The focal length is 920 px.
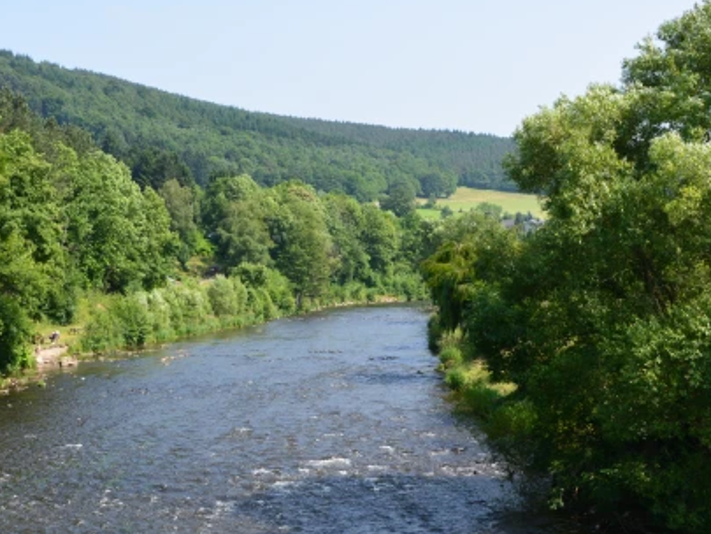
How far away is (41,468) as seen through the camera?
102ft

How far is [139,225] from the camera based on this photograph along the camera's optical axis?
260ft

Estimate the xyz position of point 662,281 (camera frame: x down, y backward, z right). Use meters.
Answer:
(0.43, -24.81, 8.15)

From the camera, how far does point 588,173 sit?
24882mm

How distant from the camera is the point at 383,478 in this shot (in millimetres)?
30567

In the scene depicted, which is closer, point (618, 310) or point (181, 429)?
point (618, 310)

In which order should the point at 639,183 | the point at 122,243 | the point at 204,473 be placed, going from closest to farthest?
1. the point at 639,183
2. the point at 204,473
3. the point at 122,243

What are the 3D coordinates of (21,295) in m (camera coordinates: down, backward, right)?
(1.62, -50.17, -18.55)

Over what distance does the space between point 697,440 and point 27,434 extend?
2551 centimetres

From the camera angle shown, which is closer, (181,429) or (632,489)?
(632,489)

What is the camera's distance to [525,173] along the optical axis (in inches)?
1146

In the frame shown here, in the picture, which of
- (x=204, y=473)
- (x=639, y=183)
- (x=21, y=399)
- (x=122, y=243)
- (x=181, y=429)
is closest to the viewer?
(x=639, y=183)

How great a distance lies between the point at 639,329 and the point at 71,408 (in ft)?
93.8

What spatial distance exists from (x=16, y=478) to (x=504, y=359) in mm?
16646

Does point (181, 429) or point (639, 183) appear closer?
point (639, 183)

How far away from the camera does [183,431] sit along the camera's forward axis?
3709 cm

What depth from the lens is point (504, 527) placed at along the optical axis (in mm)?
25909

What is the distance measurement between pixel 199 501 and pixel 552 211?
13684 millimetres

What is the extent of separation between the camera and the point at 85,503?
90.0 feet

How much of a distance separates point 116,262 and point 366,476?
4817 centimetres

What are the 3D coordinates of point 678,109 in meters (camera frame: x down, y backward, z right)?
(-4.24, -25.85, 8.79)

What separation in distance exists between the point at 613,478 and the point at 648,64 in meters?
12.8

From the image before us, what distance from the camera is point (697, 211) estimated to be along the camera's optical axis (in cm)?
2251
